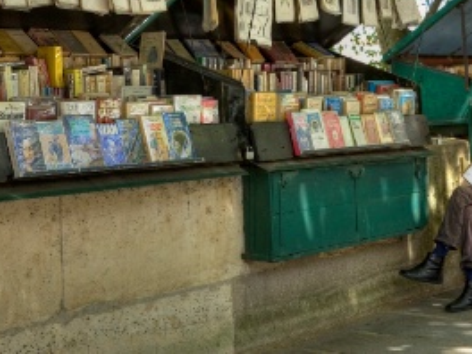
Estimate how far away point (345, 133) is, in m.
6.695
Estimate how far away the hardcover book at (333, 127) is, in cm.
658.6
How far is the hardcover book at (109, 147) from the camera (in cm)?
518.4
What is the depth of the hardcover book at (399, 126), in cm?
714.5
